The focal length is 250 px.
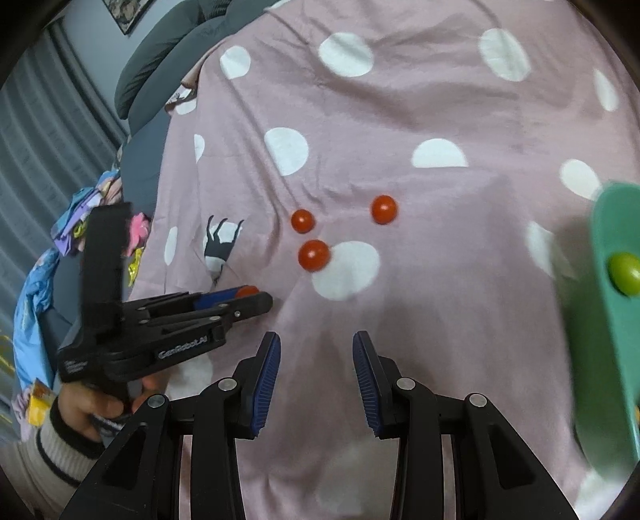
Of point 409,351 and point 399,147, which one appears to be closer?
point 409,351

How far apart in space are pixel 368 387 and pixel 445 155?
274 mm

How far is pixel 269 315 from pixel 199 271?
0.483 feet

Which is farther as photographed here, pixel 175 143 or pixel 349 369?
pixel 175 143

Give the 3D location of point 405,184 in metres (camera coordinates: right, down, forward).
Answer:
(0.090, -0.093, 0.235)

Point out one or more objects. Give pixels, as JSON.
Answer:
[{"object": "green fruit", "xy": [623, 273]}, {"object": "green bowl", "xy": [612, 320]}, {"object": "tomato", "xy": [247, 291]}]

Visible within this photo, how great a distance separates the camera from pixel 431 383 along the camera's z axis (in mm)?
128

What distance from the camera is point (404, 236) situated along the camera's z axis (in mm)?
222

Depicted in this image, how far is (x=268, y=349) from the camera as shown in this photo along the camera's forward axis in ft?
0.324

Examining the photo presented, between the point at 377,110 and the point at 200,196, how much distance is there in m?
0.271

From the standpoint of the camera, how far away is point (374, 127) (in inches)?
10.51

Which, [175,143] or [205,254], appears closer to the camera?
[205,254]

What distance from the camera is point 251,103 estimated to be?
0.285m

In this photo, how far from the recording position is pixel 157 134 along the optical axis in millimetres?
500

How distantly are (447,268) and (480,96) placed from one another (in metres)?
0.219

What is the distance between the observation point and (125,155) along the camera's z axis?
0.619 meters

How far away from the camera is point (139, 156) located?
1.850ft

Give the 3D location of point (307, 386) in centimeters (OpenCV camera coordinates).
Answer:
(-0.9, 8.1, 16.3)
